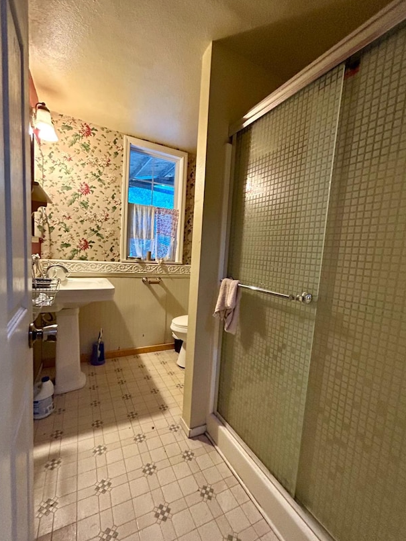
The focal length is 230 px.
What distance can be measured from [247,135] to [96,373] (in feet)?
7.20

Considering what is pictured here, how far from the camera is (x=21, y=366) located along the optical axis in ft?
1.88

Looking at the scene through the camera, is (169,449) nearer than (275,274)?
No

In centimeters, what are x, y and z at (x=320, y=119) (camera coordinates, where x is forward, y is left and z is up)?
(93, -47, 60)

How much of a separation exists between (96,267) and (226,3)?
78.3 inches

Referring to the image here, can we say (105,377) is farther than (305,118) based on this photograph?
Yes

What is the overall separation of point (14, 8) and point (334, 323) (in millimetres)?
1236

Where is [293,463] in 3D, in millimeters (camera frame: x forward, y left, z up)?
(944, -385, -822)

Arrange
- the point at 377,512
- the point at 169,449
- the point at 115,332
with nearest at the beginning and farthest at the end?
the point at 377,512 → the point at 169,449 → the point at 115,332

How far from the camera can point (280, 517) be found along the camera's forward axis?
919 millimetres

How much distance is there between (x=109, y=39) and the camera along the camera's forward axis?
4.21ft

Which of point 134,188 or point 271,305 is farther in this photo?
point 134,188

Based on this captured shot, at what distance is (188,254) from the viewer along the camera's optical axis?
269cm

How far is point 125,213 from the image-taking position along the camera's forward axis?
7.48ft

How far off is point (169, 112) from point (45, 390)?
2275 millimetres

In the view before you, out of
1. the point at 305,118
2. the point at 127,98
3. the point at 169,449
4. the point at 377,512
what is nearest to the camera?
the point at 377,512

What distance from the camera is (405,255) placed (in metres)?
0.67

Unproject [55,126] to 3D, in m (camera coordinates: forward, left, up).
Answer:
(1.97, 1.27, 1.24)

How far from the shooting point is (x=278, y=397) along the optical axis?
3.40ft

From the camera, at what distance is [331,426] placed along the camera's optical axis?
821mm

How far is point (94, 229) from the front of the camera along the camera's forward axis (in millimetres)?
2174

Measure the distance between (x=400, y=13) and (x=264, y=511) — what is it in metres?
1.87

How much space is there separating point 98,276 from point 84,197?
0.75m
